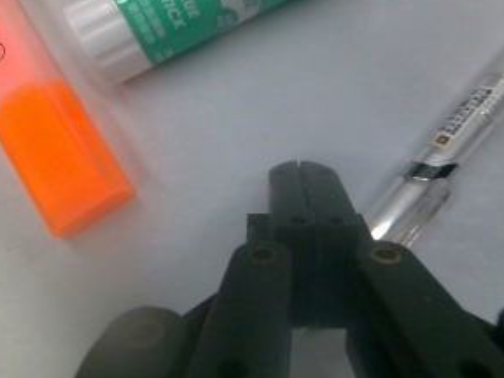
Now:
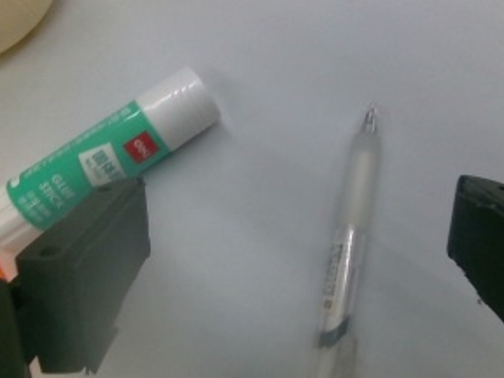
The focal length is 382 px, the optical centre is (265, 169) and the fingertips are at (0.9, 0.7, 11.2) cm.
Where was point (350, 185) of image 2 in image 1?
out of view
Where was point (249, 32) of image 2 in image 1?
out of view
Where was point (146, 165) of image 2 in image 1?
out of view
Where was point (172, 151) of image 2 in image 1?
out of view
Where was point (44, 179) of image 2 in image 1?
out of view
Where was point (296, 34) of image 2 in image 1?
out of view
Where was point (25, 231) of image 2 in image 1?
[130, 54]
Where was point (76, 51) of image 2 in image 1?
out of view
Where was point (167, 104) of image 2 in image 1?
out of view
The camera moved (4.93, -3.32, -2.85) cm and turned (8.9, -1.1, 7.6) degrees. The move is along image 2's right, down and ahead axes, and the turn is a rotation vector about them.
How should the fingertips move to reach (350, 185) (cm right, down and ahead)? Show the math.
Match in image 1: out of view, so can't triangulate
Depth by eye: about 15.2 cm
Right of the camera = (x - centre x) * depth / focal length = (350 - 265) * 15.2 / 382 = 3.4 cm
Down from the camera = (y - centre y) * depth / focal length = (185 - 169) * 15.2 / 382 = 0.6 cm
Offset = (right, down, depth) - fingertips = (3.4, 0.6, 15.2) - (0.9, 0.7, 11.2) = (2.5, -0.1, 4.0) cm
Would closing now pinch that exact spot? no
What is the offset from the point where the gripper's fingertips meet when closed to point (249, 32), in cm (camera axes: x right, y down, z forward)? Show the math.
Match in image 1: out of view, so can't triangulate
Depth by eye: about 18.3 cm
Right of the camera = (x - centre x) * depth / focal length = (249 - 265) * 18.3 / 382 = -0.8 cm
Down from the camera = (y - centre y) * depth / focal length = (32 - 169) * 18.3 / 382 = -6.6 cm
Offset = (right, down, depth) - fingertips = (-0.8, -6.6, 18.3) - (0.9, 0.7, 11.2) = (-1.7, -7.3, 7.1) cm
Would closing now pinch that exact spot? no
